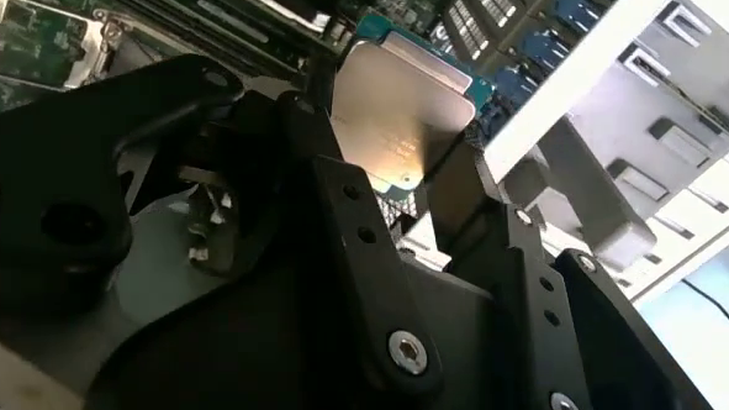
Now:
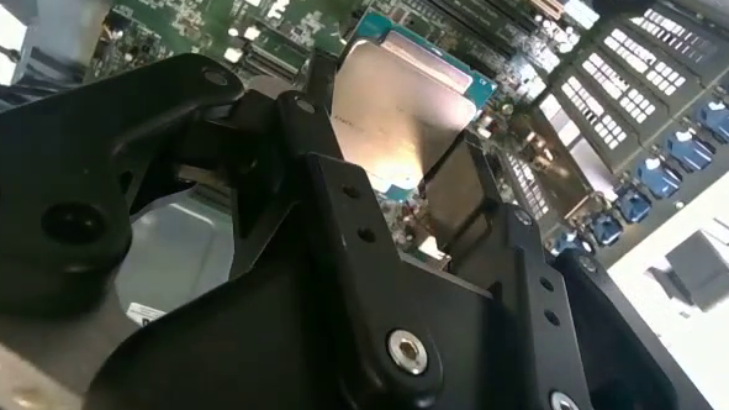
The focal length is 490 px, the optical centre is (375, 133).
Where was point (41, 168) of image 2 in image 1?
on the gripper
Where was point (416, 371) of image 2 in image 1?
on the gripper
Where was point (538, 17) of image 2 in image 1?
out of view
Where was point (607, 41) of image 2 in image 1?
out of view
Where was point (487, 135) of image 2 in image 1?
hidden
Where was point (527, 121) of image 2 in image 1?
hidden
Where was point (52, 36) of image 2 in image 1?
out of view
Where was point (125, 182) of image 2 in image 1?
on the gripper
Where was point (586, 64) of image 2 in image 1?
out of view
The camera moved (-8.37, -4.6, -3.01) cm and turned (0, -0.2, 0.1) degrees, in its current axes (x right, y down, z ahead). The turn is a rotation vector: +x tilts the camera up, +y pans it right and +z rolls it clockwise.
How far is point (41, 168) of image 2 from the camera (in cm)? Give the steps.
Match in image 1: it moves with the camera, so can't triangulate
Depth ~ 6.6 cm
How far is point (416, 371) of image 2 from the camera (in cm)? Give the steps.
Match in image 1: it moves with the camera, so can't triangulate
Depth ~ 6.0 cm
